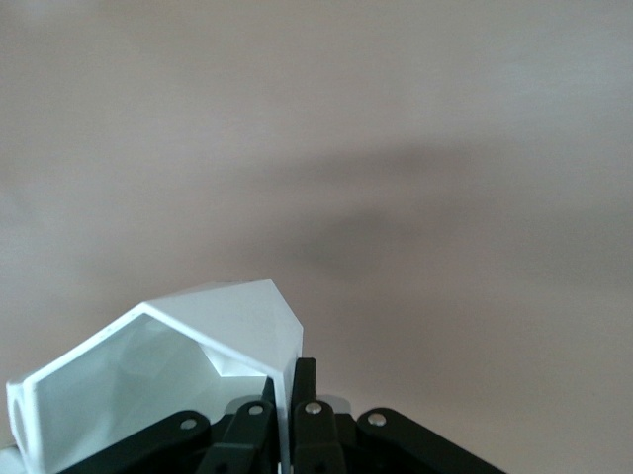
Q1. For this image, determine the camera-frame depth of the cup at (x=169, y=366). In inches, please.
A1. About 7 in.

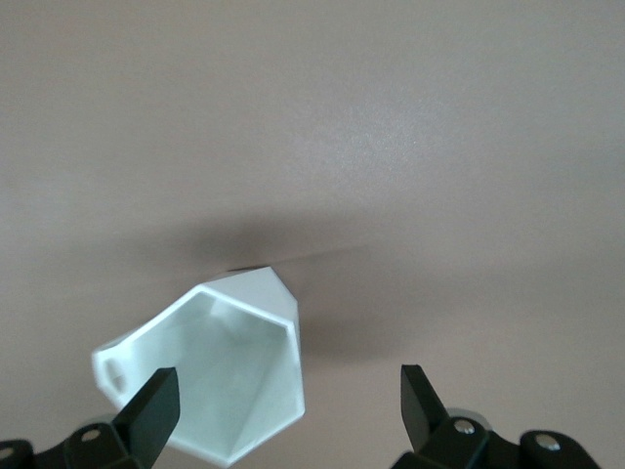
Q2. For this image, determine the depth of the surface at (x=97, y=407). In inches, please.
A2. About 11 in.

